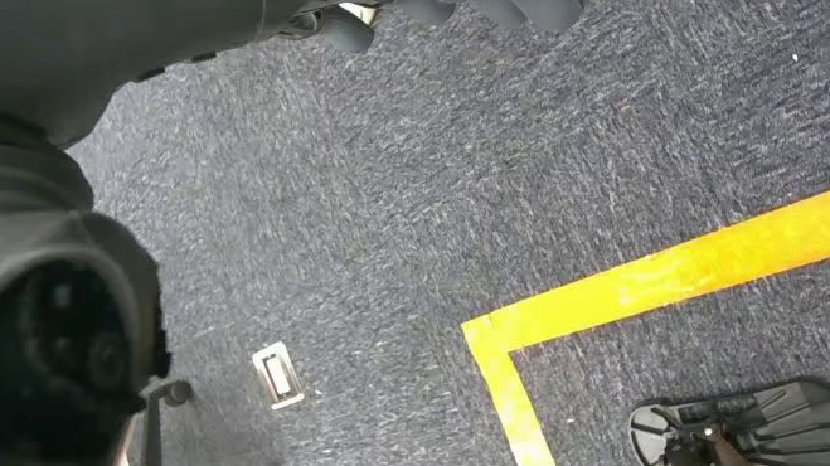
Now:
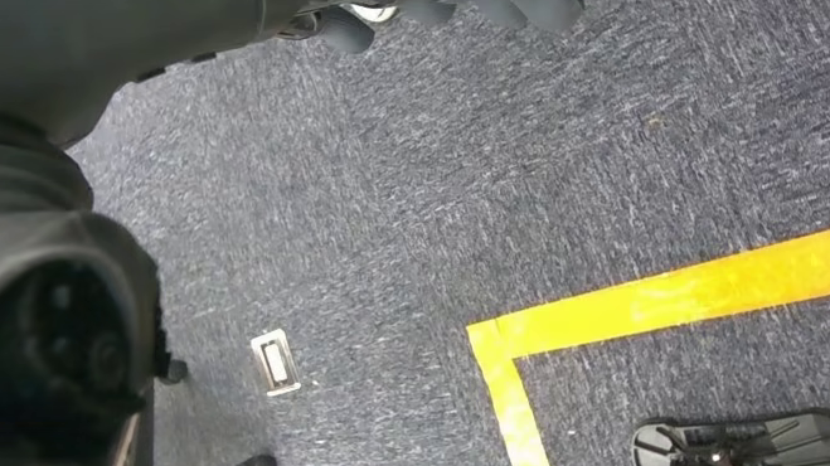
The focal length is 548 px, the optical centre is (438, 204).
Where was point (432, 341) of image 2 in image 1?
[429, 342]
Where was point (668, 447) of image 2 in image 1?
[663, 427]
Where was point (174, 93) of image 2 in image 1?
[162, 116]
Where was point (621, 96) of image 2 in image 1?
[593, 86]
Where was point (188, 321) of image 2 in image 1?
[189, 341]
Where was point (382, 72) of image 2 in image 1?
[362, 80]
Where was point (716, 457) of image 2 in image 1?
[708, 432]
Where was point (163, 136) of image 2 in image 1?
[153, 159]
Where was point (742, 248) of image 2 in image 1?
[720, 225]
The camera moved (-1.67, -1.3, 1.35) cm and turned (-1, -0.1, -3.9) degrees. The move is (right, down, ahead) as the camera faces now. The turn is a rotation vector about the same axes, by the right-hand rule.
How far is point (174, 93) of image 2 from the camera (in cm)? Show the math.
Same point in image 1: (162, 116)
Lens distortion: small
With the camera's turn undone = (162, 116) rotated by (1, 0.1, 3.9) degrees = (169, 88)
Shift in x = 169 - 174 = -5 px, too small to triangulate
Depth ≈ 109.7 cm
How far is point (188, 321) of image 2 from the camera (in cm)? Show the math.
Same point in image 1: (189, 341)
Lens distortion: small
With the camera's turn undone = (189, 341) rotated by (1, 0.1, 3.9) degrees = (183, 314)
Shift in y = 314 - 321 = -7 px, too small to triangulate
Depth ≈ 112.8 cm
